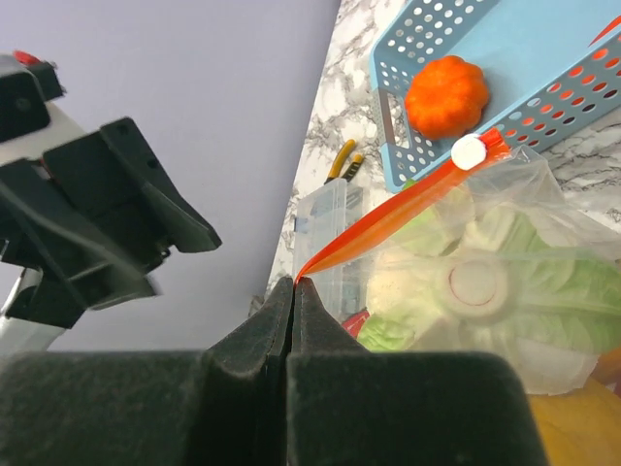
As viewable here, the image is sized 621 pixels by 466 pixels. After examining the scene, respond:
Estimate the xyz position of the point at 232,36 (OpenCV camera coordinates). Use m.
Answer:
(-0.162, -0.398, 0.758)

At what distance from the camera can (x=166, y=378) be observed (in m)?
0.032

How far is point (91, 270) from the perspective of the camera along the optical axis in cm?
23.4

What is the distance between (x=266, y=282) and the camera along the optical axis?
0.889 meters

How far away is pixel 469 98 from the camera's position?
36.6cm

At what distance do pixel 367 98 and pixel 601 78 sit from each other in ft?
1.278

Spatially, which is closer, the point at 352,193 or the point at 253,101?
the point at 352,193

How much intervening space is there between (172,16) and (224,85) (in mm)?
150

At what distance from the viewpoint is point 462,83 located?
1.199 feet

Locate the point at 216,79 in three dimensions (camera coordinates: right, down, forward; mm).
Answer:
(-193, -313, 761)

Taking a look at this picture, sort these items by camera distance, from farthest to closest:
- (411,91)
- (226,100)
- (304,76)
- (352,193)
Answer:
(304,76) > (226,100) > (352,193) > (411,91)

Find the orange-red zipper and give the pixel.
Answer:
(388, 218)

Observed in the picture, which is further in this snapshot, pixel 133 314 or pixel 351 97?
pixel 133 314

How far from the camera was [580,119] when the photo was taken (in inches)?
11.47

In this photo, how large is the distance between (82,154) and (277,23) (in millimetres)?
669

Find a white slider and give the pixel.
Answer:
(469, 152)

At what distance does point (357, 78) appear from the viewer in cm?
65.2

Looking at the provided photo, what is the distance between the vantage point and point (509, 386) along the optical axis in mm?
32

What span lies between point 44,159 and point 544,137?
14.45 inches

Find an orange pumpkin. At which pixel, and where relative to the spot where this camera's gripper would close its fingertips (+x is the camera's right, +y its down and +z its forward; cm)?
[446, 97], offset (13.8, -15.5, 22.3)
